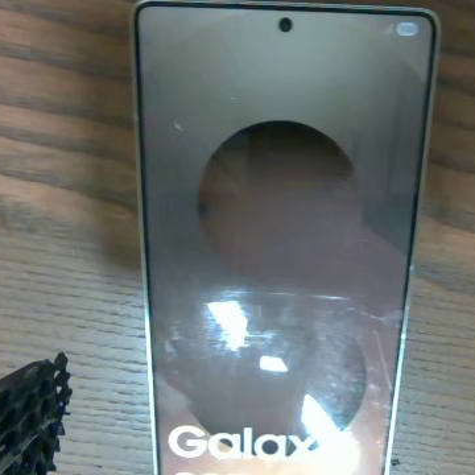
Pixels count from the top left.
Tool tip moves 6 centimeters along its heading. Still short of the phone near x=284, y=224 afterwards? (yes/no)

no

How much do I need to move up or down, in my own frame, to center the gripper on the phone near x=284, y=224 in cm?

up 2.3 centimeters

